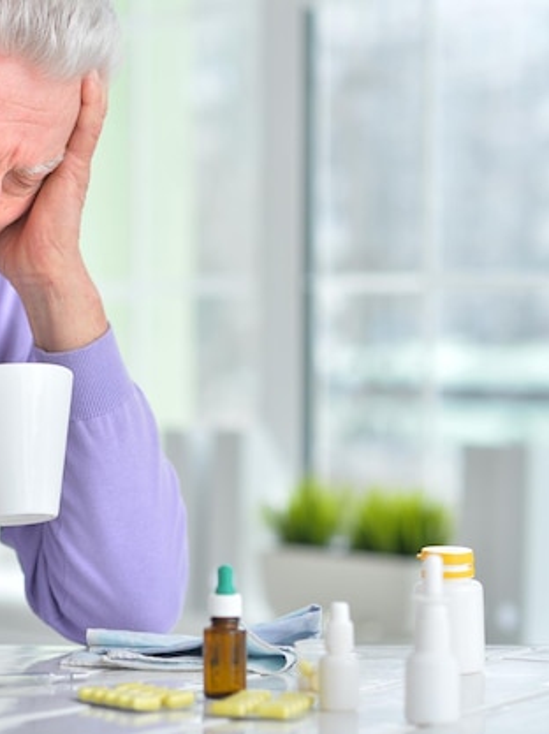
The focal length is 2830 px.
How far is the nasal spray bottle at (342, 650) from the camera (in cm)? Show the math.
Edge pixels: (339, 601), (339, 712)
True size ~ 6.3 cm
Size in pixels = 712 - 601 = 111 px
Depth = focal length * true size / size in pixels = 2830 * 6.3 / 111 = 160.6 cm
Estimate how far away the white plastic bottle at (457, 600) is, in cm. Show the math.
Edge pixels: (461, 546), (463, 674)
True size ~ 7.8 cm
Size in pixels = sqrt((463 - 461)**2 + (674 - 546)**2) = 128 px
Depth = focal length * true size / size in pixels = 2830 * 7.8 / 128 = 172.5 cm
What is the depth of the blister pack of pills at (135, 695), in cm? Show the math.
Edge pixels: (77, 689), (193, 704)
True size ~ 6.7 cm
Size in pixels = sqrt((193 - 77)**2 + (704 - 689)**2) = 117 px
Depth = focal length * true size / size in pixels = 2830 * 6.7 / 117 = 162.1 cm
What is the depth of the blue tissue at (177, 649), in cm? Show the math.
Edge pixels: (61, 665), (320, 636)
True size ~ 16.2 cm
Size in pixels = sqrt((320 - 61)**2 + (665 - 636)**2) = 261 px
Depth = focal length * true size / size in pixels = 2830 * 16.2 / 261 = 175.7 cm
